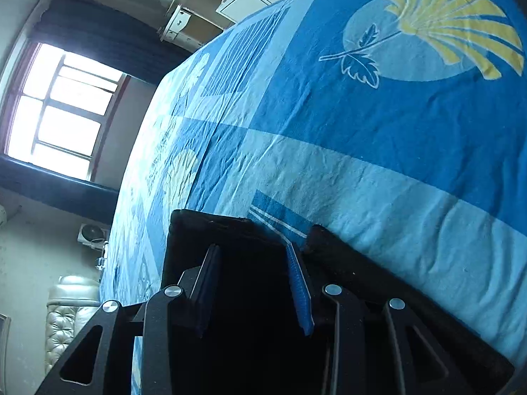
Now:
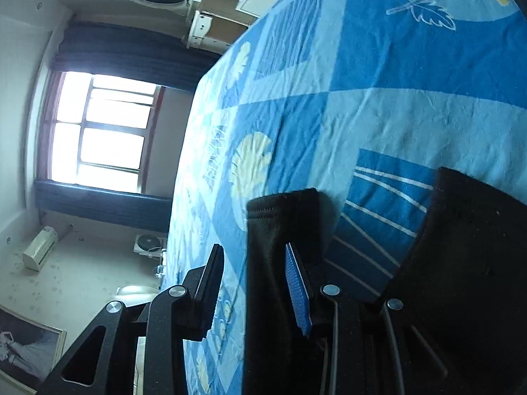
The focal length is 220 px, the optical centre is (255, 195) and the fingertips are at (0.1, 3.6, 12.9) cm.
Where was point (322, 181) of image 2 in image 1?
[225, 210]
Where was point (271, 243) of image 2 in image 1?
[186, 254]
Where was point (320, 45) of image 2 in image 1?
[256, 79]
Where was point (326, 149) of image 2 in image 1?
[233, 182]
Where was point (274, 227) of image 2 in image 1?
[189, 241]
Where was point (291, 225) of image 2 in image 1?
[202, 242]
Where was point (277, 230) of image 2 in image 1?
[191, 244]
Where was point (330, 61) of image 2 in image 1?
[258, 98]
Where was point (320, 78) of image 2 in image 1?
[245, 113]
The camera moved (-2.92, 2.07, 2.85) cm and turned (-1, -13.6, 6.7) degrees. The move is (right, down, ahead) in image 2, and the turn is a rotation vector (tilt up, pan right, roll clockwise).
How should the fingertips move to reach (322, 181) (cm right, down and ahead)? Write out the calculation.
Same point in image 1: (225, 210)
Lens distortion: small
With the camera's turn undone = (225, 210) rotated by (1, 13.6, -6.7) degrees = (279, 206)
Disparity in x = 279 − 322 = -43 px
Pixels from centre = 279 − 255 = 24 px
Depth = (focal length × move right − pixels from centre × move ahead) / disparity = (220 × (-2.92) − 24 × 2.85) / (-43) = (-642.4 − 68.4) / (-43) = -710.8 / (-43) = 16.5 cm
Right of the camera ≈ 5.2 cm
Down from the camera ≈ -1.1 cm
From the fingertips = (right, down, depth) − fingertips = (5.2, -1.1, 16.5) − (0.1, 3.6, 12.9) = (5.1, -4.7, 3.6) cm
If I closed now, would that point be between the fingertips? no
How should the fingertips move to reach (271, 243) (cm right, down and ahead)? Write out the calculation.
Same point in image 1: (186, 254)
Lens distortion: too large to triangulate
Depth by eye ≈ 15.4 cm
Right of the camera = (x − centre x) × depth / focal length = (271 − 255) × 15.4 / 220 = 1.1 cm
Down from the camera = (y − centre y) × depth / focal length = (243 − 195) × 15.4 / 220 = 3.4 cm
From the fingertips = (right, down, depth) − fingertips = (1.1, 3.4, 15.4) − (0.1, 3.6, 12.9) = (1.0, -0.2, 2.5) cm
If I closed now, would that point be between the fingertips? no
